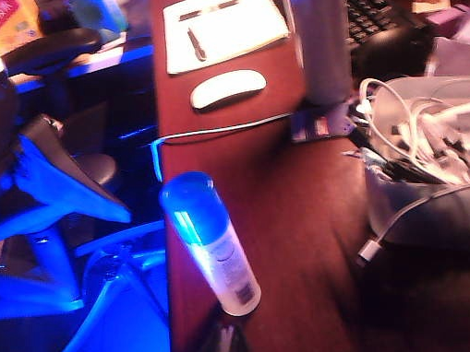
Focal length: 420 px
| closer to gripper tips (the box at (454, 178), the glue) | the glue |
